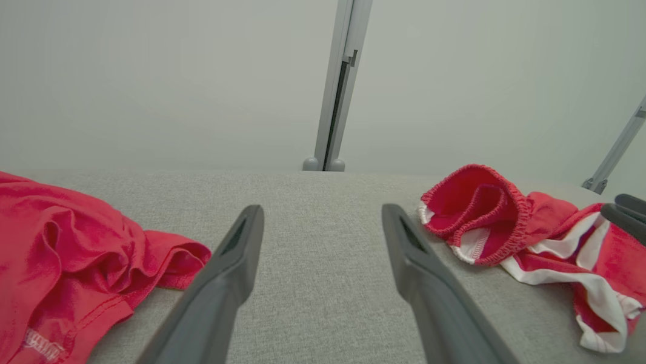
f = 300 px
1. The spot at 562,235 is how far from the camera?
approximately 27.8cm
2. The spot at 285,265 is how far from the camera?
approximately 24.3cm
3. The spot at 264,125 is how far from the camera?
approximately 68.4cm
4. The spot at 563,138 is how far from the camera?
approximately 90.9cm
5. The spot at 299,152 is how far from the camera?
approximately 73.9cm
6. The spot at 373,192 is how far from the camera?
approximately 38.6cm
